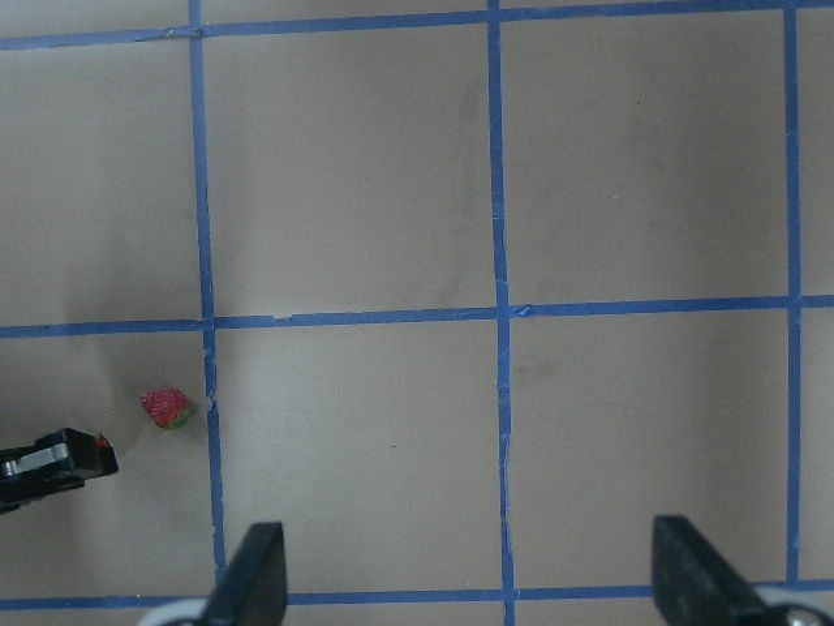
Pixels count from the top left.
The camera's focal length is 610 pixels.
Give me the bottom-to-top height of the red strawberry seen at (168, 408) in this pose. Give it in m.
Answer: 0.030 m.
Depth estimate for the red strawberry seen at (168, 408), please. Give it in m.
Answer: 0.478 m.
